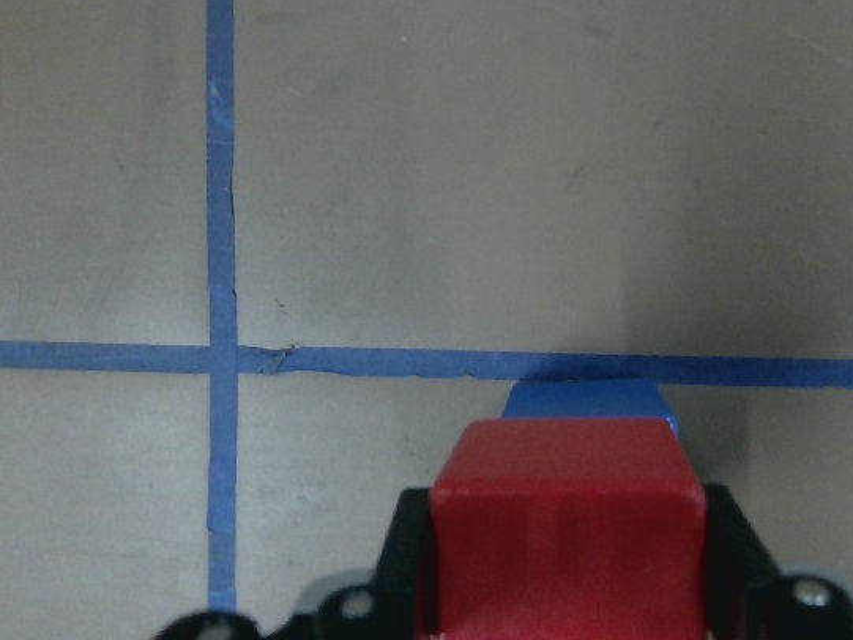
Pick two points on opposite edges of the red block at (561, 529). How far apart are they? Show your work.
Physical size ≈ 4.9 cm
Edge pixels: (435, 529), (704, 529)
Size in the image = 704 − 435 = 269 px
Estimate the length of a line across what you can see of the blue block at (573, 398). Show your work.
Physical size ≈ 5.2 cm
Edge pixels: (512, 392), (669, 408)
Size in the image = √((669 − 512)² + (408 − 392)²) = 158 px
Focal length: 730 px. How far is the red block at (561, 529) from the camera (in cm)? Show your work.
Depth = focal length × physical size / size in the image = 730 × 4.9 / 269 = 13.3 cm
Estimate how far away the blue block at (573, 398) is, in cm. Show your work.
Depth = focal length × physical size / size in the image = 730 × 5.2 / 158 = 24.0 cm
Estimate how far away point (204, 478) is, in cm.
26.3
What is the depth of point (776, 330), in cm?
24.6
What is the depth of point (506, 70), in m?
0.250
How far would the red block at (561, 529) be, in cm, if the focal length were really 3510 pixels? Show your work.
Depth = focal length × physical size / size in the image = 3510 × 4.9 / 269 = 63.9 cm
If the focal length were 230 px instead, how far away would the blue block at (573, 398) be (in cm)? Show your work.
Depth = focal length × physical size / size in the image = 230 × 5.2 / 158 = 7.6 cm
